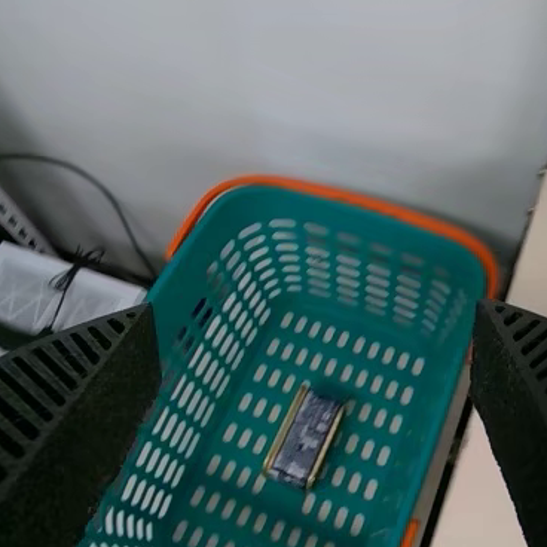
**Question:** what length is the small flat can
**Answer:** About 4 inches, I think.

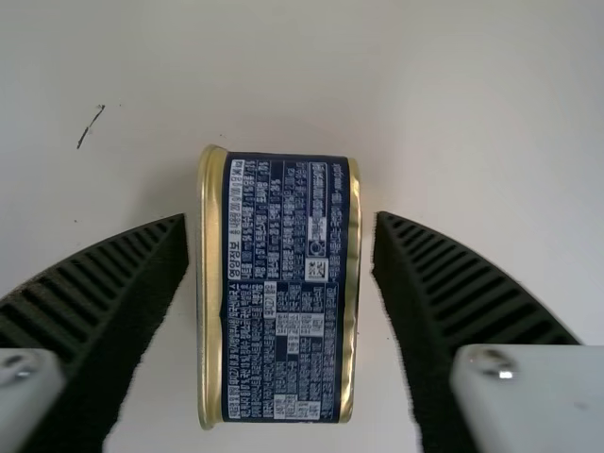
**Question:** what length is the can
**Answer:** About 4 inches, I think.

